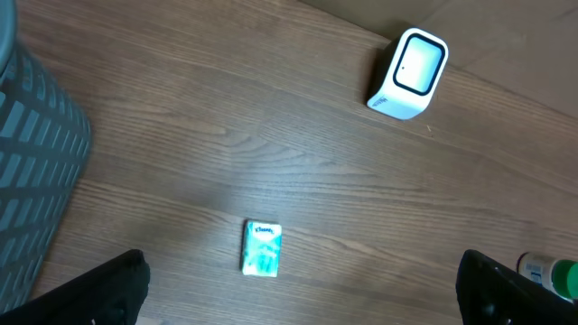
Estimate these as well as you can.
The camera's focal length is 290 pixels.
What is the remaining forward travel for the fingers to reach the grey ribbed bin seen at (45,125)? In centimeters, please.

16.4 centimeters.

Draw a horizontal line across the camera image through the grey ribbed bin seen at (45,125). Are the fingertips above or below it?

Below.

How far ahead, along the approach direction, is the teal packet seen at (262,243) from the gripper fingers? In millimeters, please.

255 millimeters.

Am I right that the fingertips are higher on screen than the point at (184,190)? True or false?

False.

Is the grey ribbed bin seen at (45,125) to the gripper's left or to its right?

Left.

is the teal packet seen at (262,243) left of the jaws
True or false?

True.

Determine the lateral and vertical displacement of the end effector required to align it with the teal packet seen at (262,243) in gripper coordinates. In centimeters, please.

4.0 centimeters to the left / 21.4 centimeters down.

